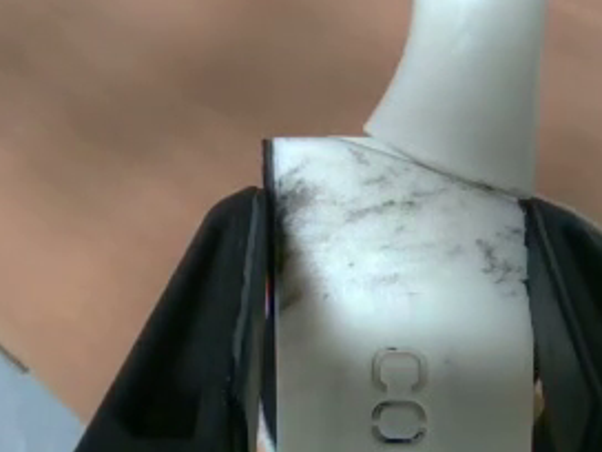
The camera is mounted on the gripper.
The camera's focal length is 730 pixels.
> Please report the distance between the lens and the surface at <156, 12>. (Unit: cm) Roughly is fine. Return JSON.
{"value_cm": 73}
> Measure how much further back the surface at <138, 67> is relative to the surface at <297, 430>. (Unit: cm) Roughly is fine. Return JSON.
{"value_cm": 56}
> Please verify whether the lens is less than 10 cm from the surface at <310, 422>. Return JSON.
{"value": false}
